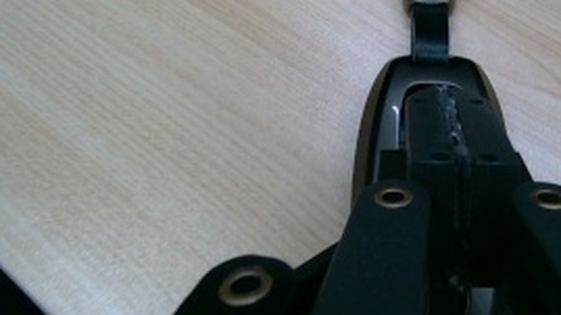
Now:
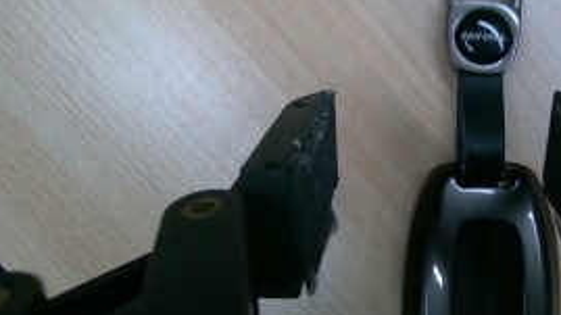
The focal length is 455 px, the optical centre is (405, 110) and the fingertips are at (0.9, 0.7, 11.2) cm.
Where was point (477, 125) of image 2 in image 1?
[425, 36]
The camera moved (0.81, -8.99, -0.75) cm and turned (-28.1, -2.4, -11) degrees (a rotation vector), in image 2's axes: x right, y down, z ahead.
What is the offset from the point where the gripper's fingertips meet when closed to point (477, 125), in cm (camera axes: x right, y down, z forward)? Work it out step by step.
Match in image 1: (425, 36)
Lens distortion: small
Without the rotation = (425, 36) rotated by (28.1, 2.4, 11) degrees = (494, -227)
Shift in y = -227 - 125 = -352 px
Pixels from centre = -227 - 110 = -337 px
Depth = (focal length × move down - pixels from centre × move ahead) / shift = (455 × (-8.99) - (-337) × (-0.75)) / (-352) = (-4090.45 - 252.75) / (-352) = -4343.2 / (-352) = 12.3 cm
Right of the camera = (x - centre x) × depth / focal length = (477 - 405) × 12.3 / 455 = 1.9 cm
Down from the camera = (y - centre y) × depth / focal length = (125 - 110) × 12.3 / 455 = 0.4 cm
From the fingertips = (right, down, depth) - fingertips = (1.9, 0.4, 12.3) - (0.9, 0.7, 11.2) = (1.0, -0.3, 1.1) cm
Would closing now pinch that exact spot? maybe
